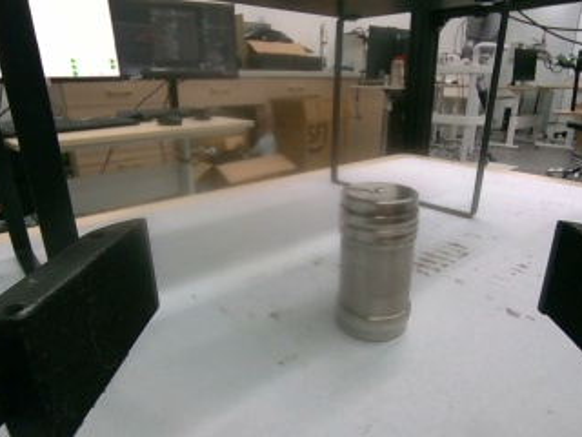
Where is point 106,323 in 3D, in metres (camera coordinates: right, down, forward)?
(-0.030, 0.017, 0.066)

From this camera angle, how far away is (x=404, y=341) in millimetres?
213

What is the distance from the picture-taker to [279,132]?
273.4 cm

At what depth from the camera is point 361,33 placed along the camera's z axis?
3361mm

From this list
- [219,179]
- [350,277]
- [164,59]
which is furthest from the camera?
[219,179]

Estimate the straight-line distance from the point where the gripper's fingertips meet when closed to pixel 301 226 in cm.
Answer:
26.6

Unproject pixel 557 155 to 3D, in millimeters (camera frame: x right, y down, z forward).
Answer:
(2755, -649, 3944)

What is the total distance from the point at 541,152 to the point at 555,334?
4705 mm

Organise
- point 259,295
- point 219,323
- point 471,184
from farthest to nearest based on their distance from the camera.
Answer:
point 471,184, point 259,295, point 219,323

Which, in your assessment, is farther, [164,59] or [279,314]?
[164,59]

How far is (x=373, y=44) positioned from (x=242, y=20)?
3.096 feet

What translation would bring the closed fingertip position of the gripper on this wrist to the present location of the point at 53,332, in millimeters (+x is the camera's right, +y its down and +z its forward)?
(-47, 8, -58)

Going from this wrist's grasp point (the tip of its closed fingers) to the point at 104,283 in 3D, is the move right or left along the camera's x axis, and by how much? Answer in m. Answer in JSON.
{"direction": "left", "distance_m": 0.046}

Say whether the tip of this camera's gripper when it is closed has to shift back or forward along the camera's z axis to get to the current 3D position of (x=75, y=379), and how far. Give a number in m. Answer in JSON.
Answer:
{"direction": "back", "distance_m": 0.055}

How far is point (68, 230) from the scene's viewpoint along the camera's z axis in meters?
0.16

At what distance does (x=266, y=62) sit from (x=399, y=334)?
290.5 centimetres

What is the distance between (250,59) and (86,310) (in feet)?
9.75

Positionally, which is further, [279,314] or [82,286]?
[279,314]

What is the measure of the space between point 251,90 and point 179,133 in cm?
152.1

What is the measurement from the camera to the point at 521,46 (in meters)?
4.44

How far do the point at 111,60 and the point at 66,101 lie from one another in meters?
0.88

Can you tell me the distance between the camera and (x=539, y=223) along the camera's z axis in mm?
383

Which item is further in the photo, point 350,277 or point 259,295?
point 259,295

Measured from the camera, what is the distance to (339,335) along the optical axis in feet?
0.72

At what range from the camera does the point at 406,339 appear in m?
0.21

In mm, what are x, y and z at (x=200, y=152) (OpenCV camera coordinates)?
(-502, -372, 2236)

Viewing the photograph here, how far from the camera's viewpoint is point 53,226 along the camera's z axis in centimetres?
15.4
